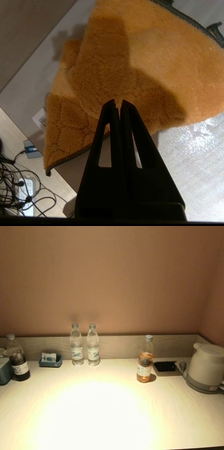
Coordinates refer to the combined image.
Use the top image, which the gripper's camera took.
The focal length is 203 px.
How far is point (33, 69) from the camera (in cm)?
23.9
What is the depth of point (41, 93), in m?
0.241
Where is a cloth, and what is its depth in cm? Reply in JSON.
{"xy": [149, 71], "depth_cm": 15.8}
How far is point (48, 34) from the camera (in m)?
0.230
